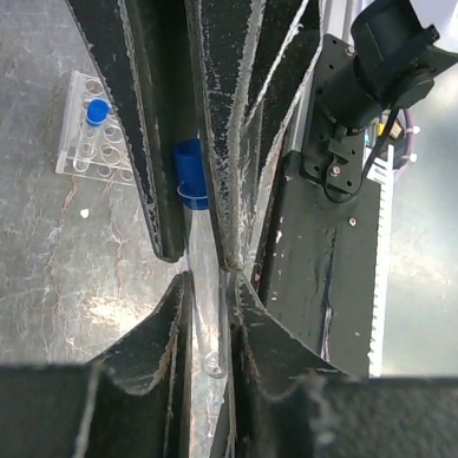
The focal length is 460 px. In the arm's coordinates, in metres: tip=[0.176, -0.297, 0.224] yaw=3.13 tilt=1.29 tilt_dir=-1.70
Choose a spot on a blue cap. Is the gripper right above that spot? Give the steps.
Blue cap: at (190, 172)
Going straight down, the gripper lands at: (211, 282)
Error right in the picture ≈ -0.019 m
Error up in the picture ≈ 0.018 m
Picture right, in the arm's axes = (cos(yaw), sin(yaw)) = (cos(3.13), sin(3.13)) = (-1.000, 0.012)
Picture up, in the arm's axes = (-sin(yaw), cos(yaw)) = (-0.012, -1.000)
Move = error right × picture right + error up × picture up = -0.019 × (-1.000, 0.012) + 0.018 × (-0.012, -1.000) = (0.019, -0.018) m
New position = tip + move = (0.176, -0.297) + (0.019, -0.018) = (0.195, -0.315) m
Distance to move = √(0.019² + (-0.018)²) = 0.026 m
Lined up (within 0.02 m)? 0.026 ≥ 0.02, so no
